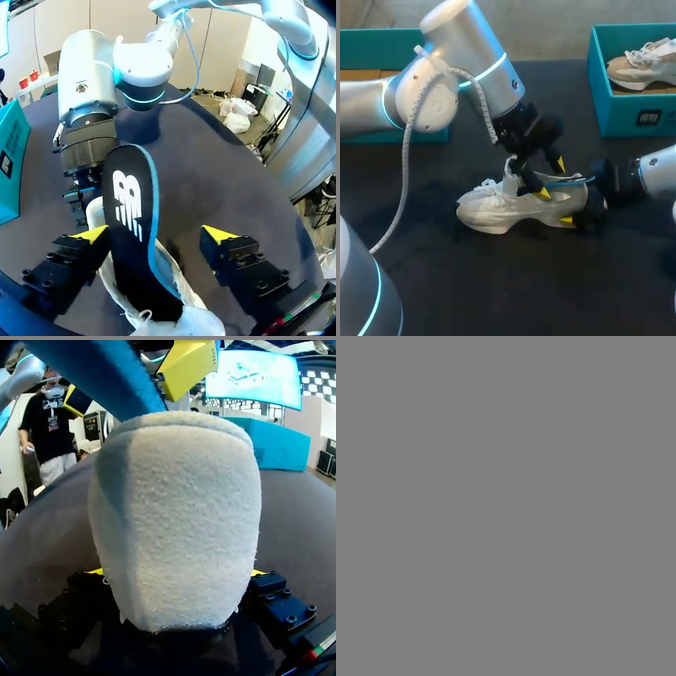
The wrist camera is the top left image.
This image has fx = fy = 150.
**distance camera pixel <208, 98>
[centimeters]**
240.2 centimeters

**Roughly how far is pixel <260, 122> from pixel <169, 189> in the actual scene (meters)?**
2.681 meters

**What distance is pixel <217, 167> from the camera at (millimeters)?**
348 millimeters

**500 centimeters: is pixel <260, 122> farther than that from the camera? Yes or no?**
no

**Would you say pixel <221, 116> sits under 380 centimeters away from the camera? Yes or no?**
yes

